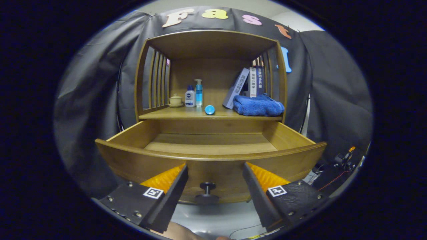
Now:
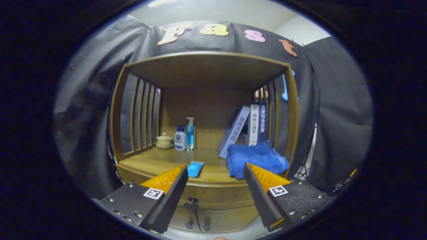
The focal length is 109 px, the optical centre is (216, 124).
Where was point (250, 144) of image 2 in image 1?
[251, 96]
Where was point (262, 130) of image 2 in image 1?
[260, 86]
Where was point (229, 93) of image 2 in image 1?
[230, 61]
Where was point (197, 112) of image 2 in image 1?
[203, 77]
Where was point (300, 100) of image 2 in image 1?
[293, 72]
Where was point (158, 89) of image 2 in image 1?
[168, 60]
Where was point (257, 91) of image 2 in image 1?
[254, 60]
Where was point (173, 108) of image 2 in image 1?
[182, 74]
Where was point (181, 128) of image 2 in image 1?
[191, 87]
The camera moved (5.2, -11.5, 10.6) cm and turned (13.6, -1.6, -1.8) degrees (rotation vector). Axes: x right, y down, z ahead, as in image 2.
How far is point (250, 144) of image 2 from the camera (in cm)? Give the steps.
In image 1: (251, 96)
Lens distortion: too large to triangulate
Depth by eye ≈ 42.2 cm
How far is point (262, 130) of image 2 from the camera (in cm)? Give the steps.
In image 1: (260, 86)
Lens distortion: too large to triangulate
Depth by eye ≈ 41.4 cm
